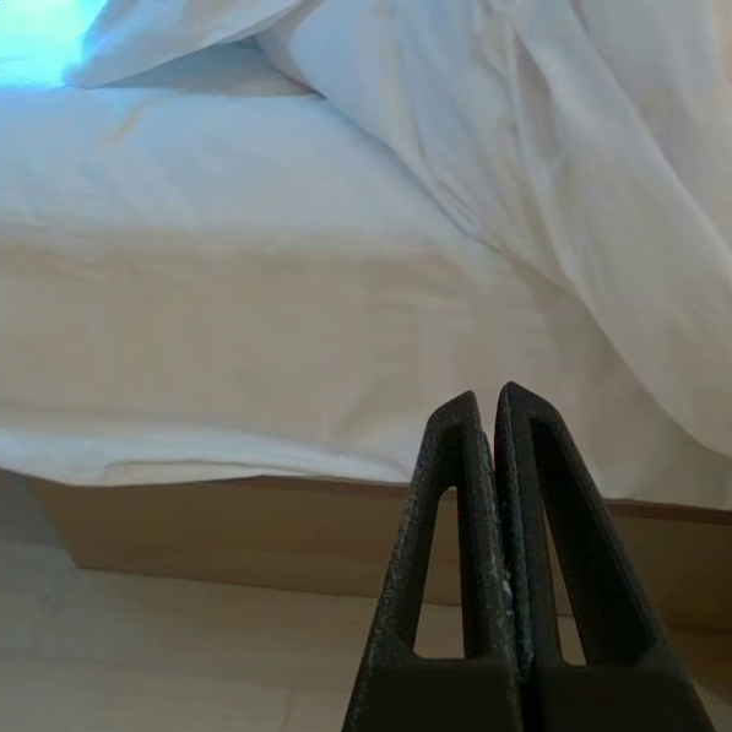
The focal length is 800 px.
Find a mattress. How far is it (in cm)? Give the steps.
Position in the image: (137, 286)
Edges: (279, 474), (294, 85)
Apparent size = sqrt((294 - 279)^2 + (474 - 85)^2) = 389 px
True size: about 35.7 cm
Distance = focal length * true size / apparent size = 800 * 35.7 / 389 = 73.4 cm
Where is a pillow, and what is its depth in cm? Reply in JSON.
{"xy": [126, 38], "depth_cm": 72.2}
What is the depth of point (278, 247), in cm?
62.7
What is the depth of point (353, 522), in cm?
90.5
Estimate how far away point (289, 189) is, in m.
0.63
